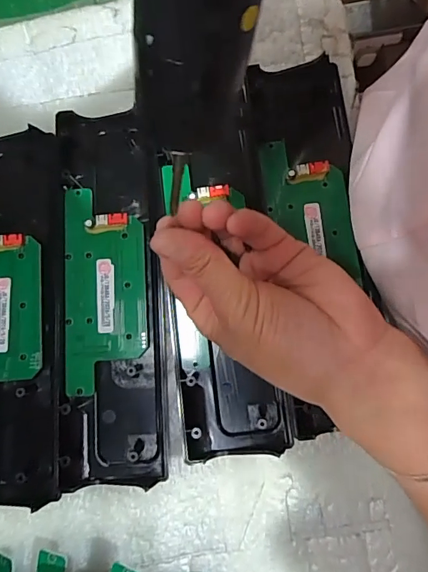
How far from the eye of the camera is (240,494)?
11.36 inches

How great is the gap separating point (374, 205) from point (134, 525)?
0.244m

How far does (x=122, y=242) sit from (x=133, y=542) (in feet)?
0.630

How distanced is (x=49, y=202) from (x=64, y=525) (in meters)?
0.215

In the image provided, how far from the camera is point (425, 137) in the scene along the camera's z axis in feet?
0.560

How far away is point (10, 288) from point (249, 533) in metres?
0.222

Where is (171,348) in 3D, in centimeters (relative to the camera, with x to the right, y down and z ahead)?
(-2.9, 4.1, 29.9)

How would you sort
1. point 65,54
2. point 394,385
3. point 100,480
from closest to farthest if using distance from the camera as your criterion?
1. point 394,385
2. point 100,480
3. point 65,54

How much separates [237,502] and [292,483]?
0.037 metres

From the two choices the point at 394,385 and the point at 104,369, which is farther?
the point at 104,369

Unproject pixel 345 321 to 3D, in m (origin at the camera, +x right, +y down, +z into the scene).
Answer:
(0.060, 0.016, 0.202)

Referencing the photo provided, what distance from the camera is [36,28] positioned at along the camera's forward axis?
0.323 metres

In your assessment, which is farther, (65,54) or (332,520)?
(65,54)

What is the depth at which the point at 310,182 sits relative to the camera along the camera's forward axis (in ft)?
0.970

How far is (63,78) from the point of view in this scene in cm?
31.8

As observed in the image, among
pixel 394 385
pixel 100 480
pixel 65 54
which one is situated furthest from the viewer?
pixel 65 54

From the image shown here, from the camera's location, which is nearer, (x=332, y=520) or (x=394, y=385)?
(x=394, y=385)

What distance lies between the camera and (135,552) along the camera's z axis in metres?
0.288

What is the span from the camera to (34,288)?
0.973 feet

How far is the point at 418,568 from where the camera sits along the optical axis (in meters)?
0.282

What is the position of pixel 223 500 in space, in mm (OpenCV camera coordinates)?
(6, 135, 289)

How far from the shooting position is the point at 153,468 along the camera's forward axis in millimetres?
288

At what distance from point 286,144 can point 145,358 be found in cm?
17.6
